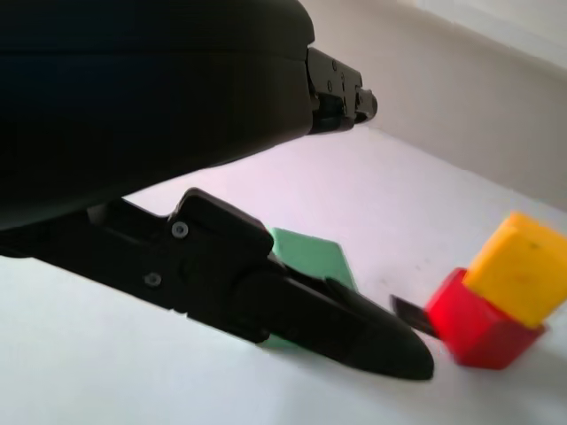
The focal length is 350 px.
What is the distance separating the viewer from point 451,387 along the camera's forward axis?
21.6 cm

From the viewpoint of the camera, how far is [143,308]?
190mm

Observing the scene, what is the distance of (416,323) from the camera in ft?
0.82

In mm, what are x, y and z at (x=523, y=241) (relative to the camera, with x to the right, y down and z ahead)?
(134, 18, 193)

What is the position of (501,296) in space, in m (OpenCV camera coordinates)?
(0.131, 0.052, 0.207)

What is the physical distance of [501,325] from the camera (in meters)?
0.21

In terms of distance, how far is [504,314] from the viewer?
20.7 centimetres

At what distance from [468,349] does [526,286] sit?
0.06 meters

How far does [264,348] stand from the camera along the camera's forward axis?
194 mm

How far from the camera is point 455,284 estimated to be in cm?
23.2

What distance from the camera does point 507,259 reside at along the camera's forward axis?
199 mm

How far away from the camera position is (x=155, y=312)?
190 millimetres

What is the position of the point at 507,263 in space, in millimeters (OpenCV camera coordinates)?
(130, 31, 200)
